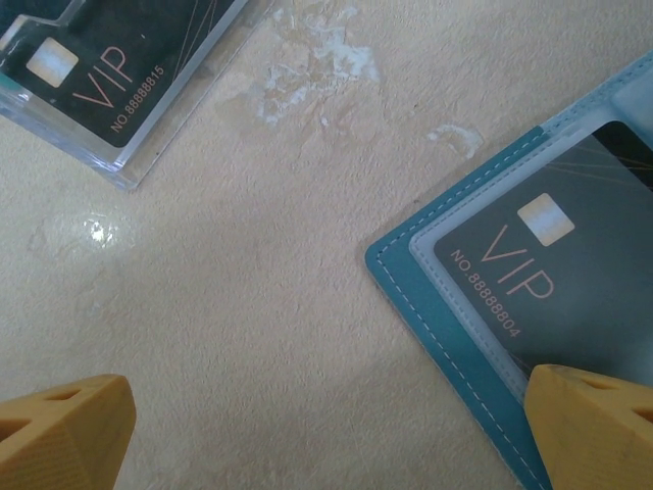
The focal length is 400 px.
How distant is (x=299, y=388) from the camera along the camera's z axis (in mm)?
111

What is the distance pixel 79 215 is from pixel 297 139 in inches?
3.20

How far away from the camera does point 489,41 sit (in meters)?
0.120

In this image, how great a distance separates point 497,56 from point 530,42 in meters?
0.010

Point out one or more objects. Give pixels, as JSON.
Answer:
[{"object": "clear plastic case", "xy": [128, 153]}]

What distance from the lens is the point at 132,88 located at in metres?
0.123

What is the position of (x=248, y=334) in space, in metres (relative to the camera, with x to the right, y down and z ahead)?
(-0.022, 0.027, 0.117)

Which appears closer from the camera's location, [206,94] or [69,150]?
[69,150]

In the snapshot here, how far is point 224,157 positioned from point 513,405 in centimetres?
10.9

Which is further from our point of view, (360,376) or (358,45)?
(358,45)

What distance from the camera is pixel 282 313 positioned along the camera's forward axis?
116 millimetres

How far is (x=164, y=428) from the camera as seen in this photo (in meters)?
0.116

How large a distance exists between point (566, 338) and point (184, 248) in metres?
0.109

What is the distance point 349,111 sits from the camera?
124mm

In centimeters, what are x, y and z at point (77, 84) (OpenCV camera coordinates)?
(-7.1, -4.6, 11.3)

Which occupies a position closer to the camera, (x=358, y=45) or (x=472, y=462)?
(x=472, y=462)

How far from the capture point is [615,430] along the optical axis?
2.61 inches

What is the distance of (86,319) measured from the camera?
12.9 cm
